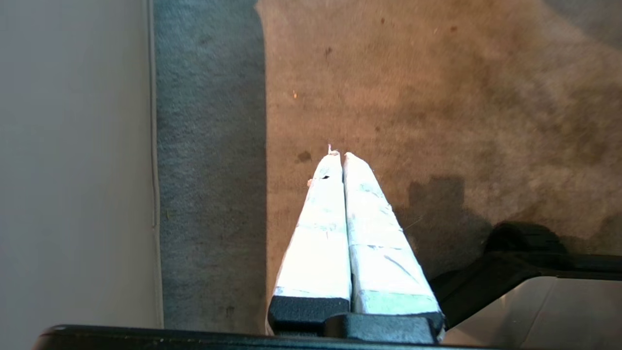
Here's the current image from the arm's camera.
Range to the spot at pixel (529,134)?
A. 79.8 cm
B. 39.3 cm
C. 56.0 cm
C

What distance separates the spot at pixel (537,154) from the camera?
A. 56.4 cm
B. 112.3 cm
A

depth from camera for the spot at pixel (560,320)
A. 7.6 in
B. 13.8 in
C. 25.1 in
B

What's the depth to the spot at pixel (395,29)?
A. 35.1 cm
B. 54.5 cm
B

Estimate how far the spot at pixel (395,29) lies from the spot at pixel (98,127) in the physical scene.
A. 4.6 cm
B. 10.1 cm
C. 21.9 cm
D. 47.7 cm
D

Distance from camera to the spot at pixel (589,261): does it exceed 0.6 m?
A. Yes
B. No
B

